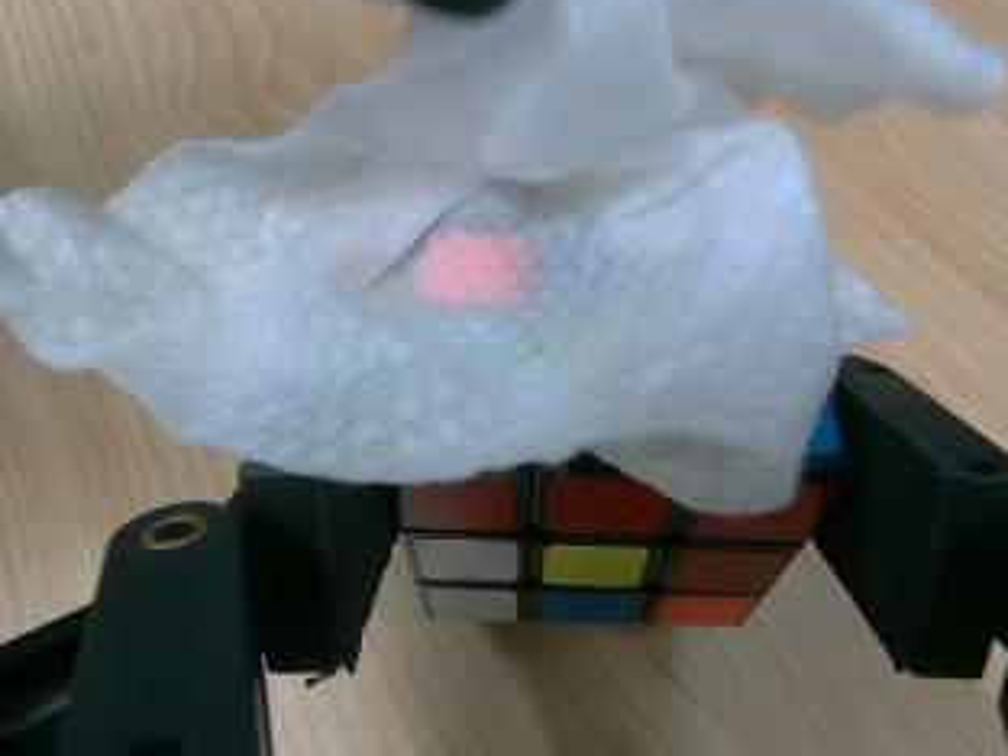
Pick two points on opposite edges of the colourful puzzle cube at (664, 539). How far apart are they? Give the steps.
True size ≈ 5.5 cm
Edges: (418, 586), (825, 509)
Size in pixels = √((825 − 418)² + (586 − 509)²) = 414 px
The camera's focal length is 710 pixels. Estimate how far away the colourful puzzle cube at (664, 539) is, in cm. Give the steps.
Distance from the camera = focal length × true size / size in pixels = 710 × 5.5 / 414 = 9.4 cm
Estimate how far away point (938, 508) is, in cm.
7.0
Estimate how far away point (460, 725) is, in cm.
13.4
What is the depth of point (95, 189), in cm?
20.5
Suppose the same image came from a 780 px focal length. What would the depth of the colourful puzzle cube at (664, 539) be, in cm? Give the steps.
Distance from the camera = focal length × true size / size in pixels = 780 × 5.5 / 414 = 10.4 cm
